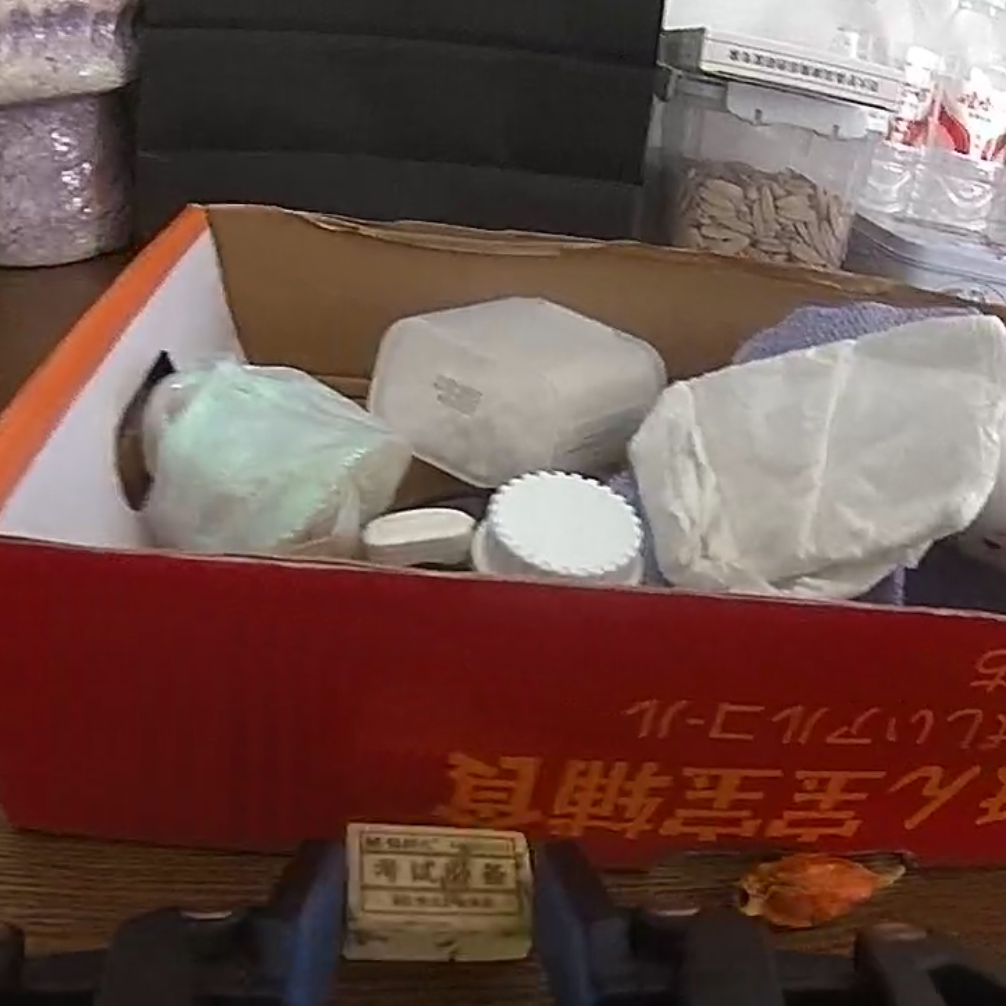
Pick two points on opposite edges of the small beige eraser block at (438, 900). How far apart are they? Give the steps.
Physical size ≈ 1.9 cm
Opposite edges: (437, 960), (440, 826)
Size in pixels = sqrt((440 - 437)^2 + (960 - 826)^2) = 134 px
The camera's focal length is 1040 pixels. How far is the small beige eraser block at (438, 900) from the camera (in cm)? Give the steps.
Distance from the camera = focal length * physical size / size in pixels = 1040 * 1.9 / 134 = 14.7 cm
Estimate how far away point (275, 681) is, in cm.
16.8
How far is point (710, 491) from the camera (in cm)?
24.1
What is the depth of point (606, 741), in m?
0.177
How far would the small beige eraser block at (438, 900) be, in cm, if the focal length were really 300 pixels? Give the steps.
Distance from the camera = focal length * physical size / size in pixels = 300 * 1.9 / 134 = 4.3 cm
